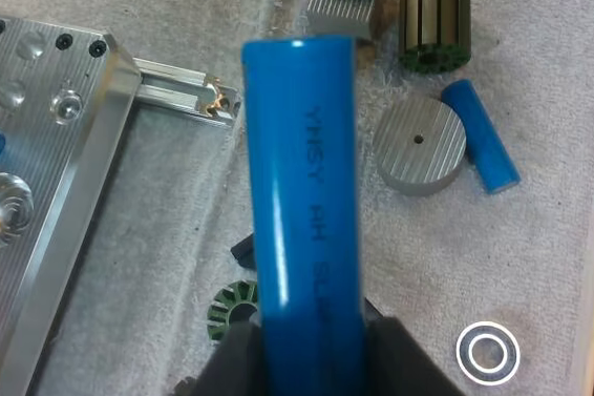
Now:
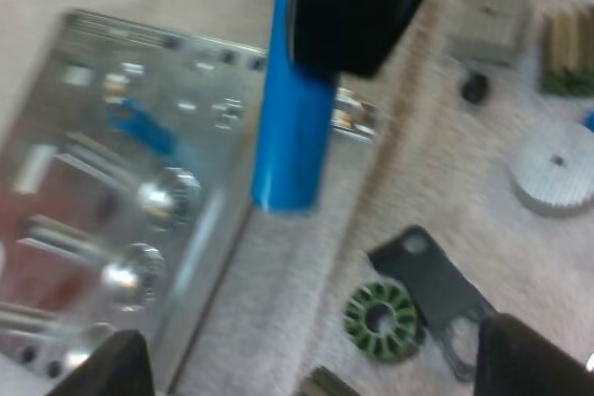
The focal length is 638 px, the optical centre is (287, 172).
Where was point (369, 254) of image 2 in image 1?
[234, 249]
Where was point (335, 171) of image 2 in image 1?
[194, 162]
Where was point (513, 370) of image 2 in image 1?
on the gripper
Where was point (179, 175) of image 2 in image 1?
[10, 181]
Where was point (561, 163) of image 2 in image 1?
[421, 141]
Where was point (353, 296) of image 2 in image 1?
[216, 298]
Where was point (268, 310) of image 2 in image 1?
[127, 320]
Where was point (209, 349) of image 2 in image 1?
[63, 370]
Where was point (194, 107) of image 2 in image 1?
[23, 100]
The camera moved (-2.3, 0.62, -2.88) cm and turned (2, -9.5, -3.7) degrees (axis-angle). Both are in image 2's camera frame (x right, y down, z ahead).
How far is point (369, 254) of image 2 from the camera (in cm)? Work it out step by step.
Match in image 1: (234, 249)
Lens distortion: small
Corrected for the turn = (234, 249) rotated by (-2, 9.5, 3.7) degrees = (334, 272)
Disparity in x = 334 - 369 = -35 px
Pixels from centre = 334 - 287 = 47 px
Depth = (focal length * move right - pixels from centre * move ahead) / disparity = (638 * (-2.3) - 47 * (-2.88)) / (-35) = (-1467.4 - (-135.36)) / (-35) = -1332.04 / (-35) = 38.1 cm
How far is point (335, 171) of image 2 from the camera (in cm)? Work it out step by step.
Match in image 1: (194, 162)
Lens distortion: small
Corrected for the turn = (194, 162) rotated by (-2, 9.5, 3.7) degrees = (300, 182)
Disparity in x = 300 - 335 = -35 px
Pixels from centre = 300 - 287 = 13 px
Depth = (focal length * move right - pixels from centre * move ahead) / disparity = (638 * (-2.3) - 13 * (-2.88)) / (-35) = (-1467.4 - (-37.44)) / (-35) = -1429.96 / (-35) = 40.9 cm
